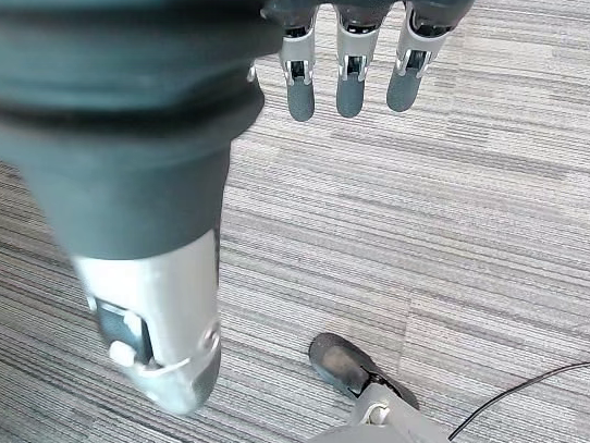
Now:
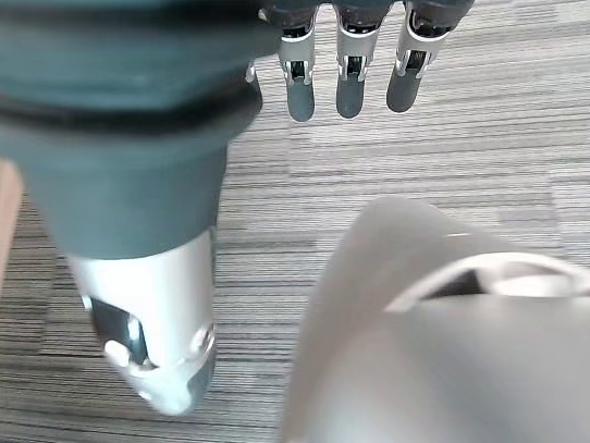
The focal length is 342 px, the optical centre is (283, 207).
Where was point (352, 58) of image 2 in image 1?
on the gripper
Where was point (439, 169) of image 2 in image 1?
[318, 271]
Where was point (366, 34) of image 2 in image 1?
on the gripper
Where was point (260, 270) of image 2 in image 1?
hidden
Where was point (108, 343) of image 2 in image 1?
on the gripper
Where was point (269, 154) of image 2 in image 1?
hidden
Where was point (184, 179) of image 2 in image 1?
on the gripper
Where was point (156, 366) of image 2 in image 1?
on the gripper
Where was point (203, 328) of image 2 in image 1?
on the gripper
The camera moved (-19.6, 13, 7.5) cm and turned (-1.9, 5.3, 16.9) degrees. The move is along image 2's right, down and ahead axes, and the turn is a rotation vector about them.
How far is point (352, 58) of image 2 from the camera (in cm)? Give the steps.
Match in image 1: it moves with the camera, so can't triangulate
Depth ≈ 15.8 cm
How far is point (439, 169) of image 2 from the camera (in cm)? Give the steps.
Match in image 1: (318, 271)
Lens distortion: small
With the camera's turn undone = (318, 271) rotated by (1.9, -5.3, -16.9) degrees = (302, 251)
Parallax in x = 302 - 439 = -137 px
Pixels from centre = 302 - 283 = 19 px
Depth = (focal length * move right - pixels from centre * move ahead) / parallax = (342 * (-19.6) - 19 * 7.5) / (-137) = (-6703.2 - 142.5) / (-137) = -6845.7 / (-137) = 50.0 cm
